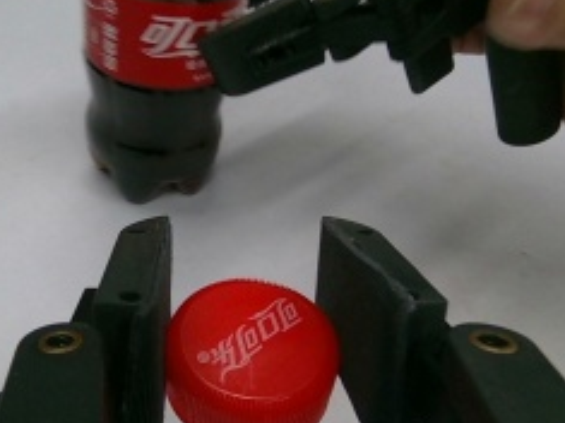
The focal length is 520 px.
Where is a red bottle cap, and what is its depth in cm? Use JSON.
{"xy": [253, 366], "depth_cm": 8.5}
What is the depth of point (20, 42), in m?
0.312
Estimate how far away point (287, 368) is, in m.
0.085
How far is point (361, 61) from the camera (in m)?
0.351
